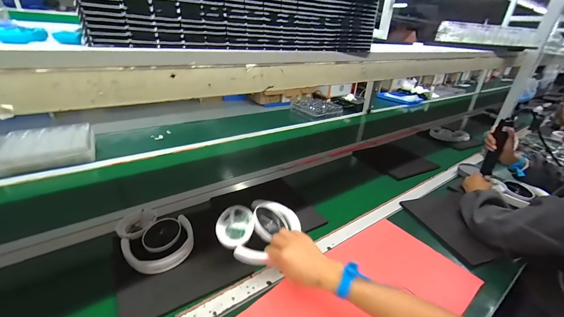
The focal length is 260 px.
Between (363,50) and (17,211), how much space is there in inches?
49.38

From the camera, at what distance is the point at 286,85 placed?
1.339ft

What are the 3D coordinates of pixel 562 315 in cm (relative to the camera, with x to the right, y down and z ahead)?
(75.5, 42.4, 69.0)

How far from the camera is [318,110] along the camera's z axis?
5.164 ft

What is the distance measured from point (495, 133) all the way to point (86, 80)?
1067 mm

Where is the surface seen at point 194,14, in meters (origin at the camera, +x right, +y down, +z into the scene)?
(-0.105, -0.174, 0.310)

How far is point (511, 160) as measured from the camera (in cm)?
87.9

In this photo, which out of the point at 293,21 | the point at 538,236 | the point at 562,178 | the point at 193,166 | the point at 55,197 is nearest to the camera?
the point at 293,21

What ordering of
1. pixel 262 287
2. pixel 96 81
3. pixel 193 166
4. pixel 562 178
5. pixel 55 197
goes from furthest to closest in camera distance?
pixel 193 166 → pixel 55 197 → pixel 562 178 → pixel 262 287 → pixel 96 81

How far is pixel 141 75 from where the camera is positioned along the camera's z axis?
285 mm

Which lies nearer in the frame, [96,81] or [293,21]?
[96,81]

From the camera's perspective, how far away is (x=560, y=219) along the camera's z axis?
0.555 meters

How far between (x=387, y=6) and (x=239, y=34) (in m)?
1.432

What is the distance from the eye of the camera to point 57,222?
1.039 meters

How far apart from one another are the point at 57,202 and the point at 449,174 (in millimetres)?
1557

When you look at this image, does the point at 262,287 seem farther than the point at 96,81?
Yes

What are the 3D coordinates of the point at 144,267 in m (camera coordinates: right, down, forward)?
(-0.292, 0.232, 0.545)

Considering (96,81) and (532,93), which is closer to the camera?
(96,81)

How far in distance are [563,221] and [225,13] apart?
0.787 meters

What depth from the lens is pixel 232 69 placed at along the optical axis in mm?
348

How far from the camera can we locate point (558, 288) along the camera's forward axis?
66.4cm

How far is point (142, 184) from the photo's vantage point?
1.271m

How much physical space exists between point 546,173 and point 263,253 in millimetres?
1027
